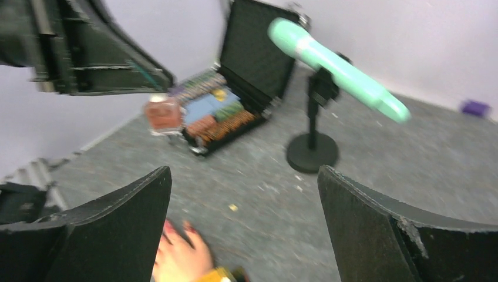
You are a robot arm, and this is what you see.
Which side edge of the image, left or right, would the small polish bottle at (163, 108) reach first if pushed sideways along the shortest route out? Left.
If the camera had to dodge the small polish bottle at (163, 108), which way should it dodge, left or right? Right.
